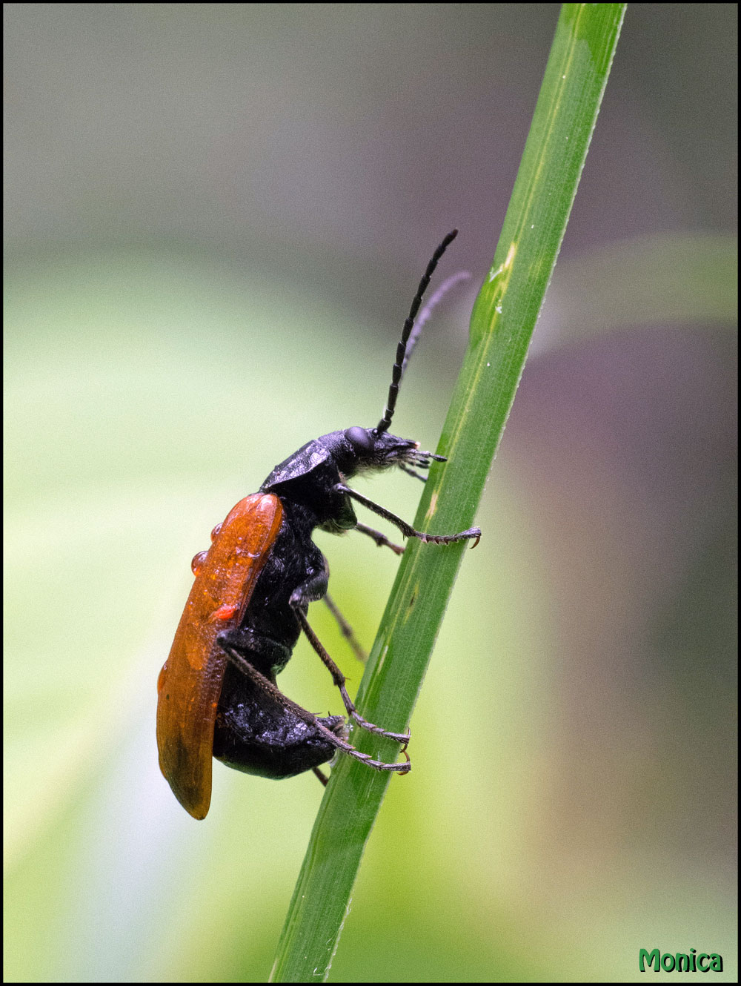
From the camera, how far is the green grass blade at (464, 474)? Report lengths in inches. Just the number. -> 0.8
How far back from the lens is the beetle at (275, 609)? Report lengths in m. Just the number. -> 0.029
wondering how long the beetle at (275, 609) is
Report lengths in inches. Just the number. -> 0.7
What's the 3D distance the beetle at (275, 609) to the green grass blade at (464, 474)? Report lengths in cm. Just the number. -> 1.1
